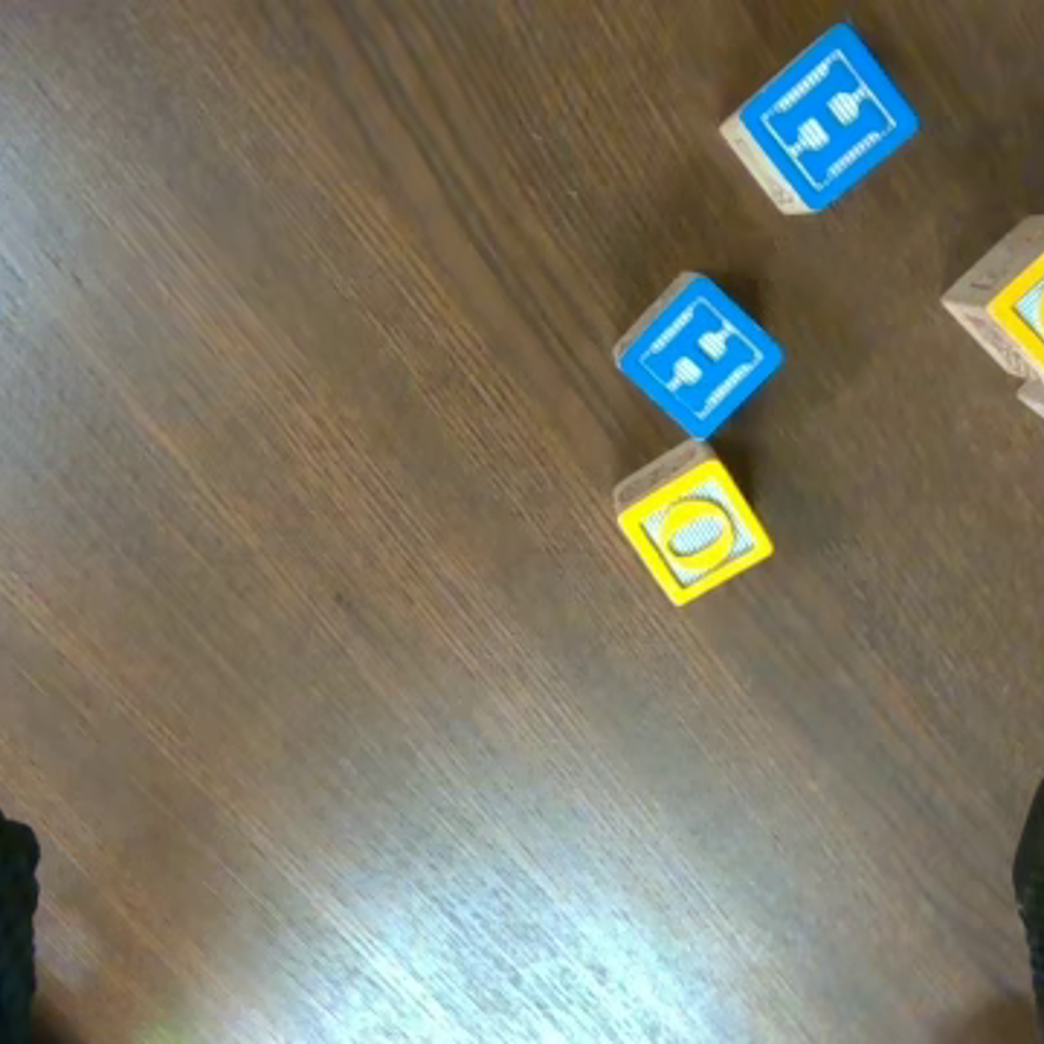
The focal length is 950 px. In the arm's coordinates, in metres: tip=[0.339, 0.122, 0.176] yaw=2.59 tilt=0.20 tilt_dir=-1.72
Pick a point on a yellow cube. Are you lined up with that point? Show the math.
Yellow cube: pixel (685, 517)
Going straight down, the gripper lands at: (547, 468)
Offset right in the picture ~ 0.037 m
Offset up in the picture ~ -0.005 m
Picture right, in the arm's axes = (cos(yaw), sin(yaw)) = (cos(2.59), sin(2.59)) = (-0.852, 0.524)
Picture up, in the arm's axes = (-sin(yaw), cos(yaw)) = (-0.524, -0.852)
Move = offset right * picture right + offset up * picture up = 0.037 * (-0.852, 0.524) + (-0.005) * (-0.524, -0.852) = (-0.029, 0.024) m
Goal = tip + move = (0.339, 0.122) + (-0.029, 0.024) = (0.310, 0.146) m
Distance to move = sqrt((-0.029)**2 + 0.024**2) = 0.038 m
Lined up (within 0.02 m)? 0.038 >= 0.02, so no
